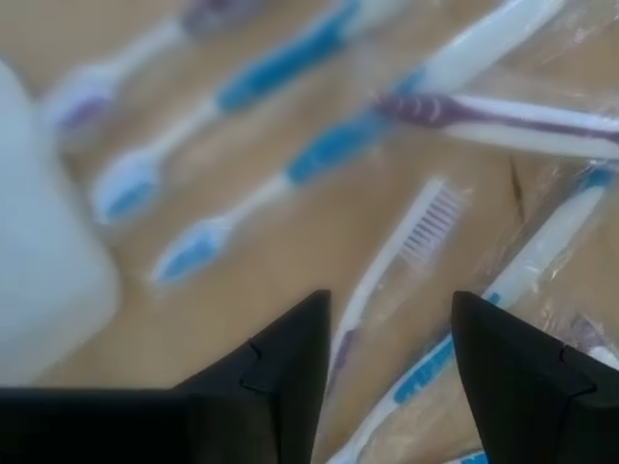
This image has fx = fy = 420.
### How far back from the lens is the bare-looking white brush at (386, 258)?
6.0in.

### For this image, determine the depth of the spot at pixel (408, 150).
5.7in.

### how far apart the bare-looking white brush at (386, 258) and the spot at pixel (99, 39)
5.3in.

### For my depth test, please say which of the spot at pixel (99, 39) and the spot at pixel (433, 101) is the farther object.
The spot at pixel (99, 39).

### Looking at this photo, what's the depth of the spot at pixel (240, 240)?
6.5in.

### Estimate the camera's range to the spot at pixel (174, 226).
6.8in.

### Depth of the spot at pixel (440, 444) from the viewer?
6.5in.

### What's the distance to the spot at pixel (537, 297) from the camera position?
5.6in.

